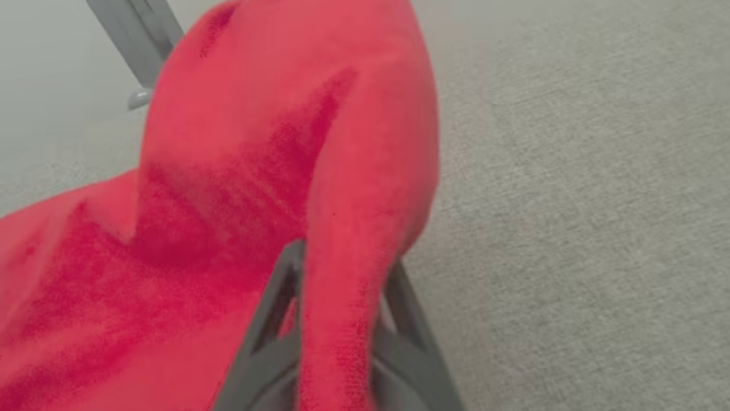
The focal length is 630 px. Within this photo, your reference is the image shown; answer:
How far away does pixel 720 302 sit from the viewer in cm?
17.6

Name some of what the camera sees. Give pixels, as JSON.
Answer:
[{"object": "red cloth", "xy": [178, 305]}]

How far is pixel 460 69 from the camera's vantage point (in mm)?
299

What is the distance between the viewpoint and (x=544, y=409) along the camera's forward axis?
6.55 inches

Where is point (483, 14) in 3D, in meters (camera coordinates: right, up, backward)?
(0.062, 0.101, -0.334)

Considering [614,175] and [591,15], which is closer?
[614,175]

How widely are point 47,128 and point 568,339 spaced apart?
0.67 meters

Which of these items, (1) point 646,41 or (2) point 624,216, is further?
(1) point 646,41

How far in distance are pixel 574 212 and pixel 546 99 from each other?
0.07 metres

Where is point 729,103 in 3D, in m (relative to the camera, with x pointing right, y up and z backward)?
(0.131, 0.037, -0.232)

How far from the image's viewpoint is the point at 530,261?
0.663 ft

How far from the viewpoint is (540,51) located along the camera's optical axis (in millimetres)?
292

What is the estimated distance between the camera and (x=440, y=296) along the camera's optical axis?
0.20 m

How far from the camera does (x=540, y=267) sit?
20.0cm

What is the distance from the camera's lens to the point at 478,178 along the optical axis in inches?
9.33

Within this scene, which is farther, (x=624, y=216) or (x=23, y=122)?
(x=23, y=122)

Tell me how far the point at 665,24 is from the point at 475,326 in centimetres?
17.8

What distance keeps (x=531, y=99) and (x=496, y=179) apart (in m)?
0.05
